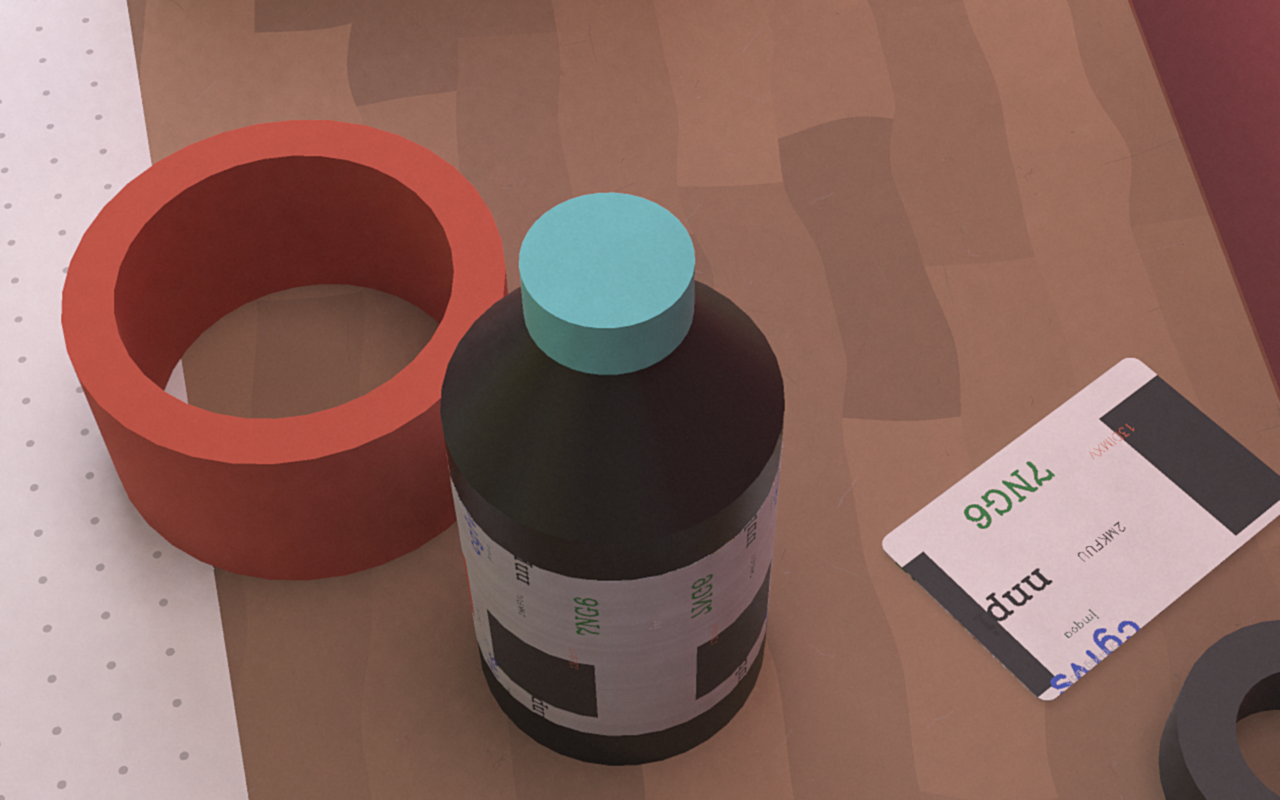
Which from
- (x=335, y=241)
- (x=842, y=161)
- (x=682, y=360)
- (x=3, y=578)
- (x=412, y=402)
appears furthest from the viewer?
(x=842, y=161)

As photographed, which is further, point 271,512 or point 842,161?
point 842,161

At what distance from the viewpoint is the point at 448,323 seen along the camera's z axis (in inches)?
16.95

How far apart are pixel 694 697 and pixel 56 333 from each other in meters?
0.20

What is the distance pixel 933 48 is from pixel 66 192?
0.787 ft

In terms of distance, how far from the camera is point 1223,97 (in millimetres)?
756

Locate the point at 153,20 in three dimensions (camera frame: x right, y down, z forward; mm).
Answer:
(-139, -108, 557)

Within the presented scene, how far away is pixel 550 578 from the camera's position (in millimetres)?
361

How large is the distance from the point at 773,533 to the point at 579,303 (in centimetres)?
8.4

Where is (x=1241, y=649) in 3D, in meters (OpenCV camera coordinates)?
(0.127, 0.053, 0.414)

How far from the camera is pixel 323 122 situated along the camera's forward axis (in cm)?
46.7

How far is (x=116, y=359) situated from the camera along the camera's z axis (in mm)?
426

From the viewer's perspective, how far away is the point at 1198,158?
2.591 ft

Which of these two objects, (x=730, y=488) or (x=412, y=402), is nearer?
(x=730, y=488)

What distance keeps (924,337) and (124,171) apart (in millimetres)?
217

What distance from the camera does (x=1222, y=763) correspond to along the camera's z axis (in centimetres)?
39.9

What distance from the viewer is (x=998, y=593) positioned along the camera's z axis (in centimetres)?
44.4

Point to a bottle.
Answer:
[616, 487]
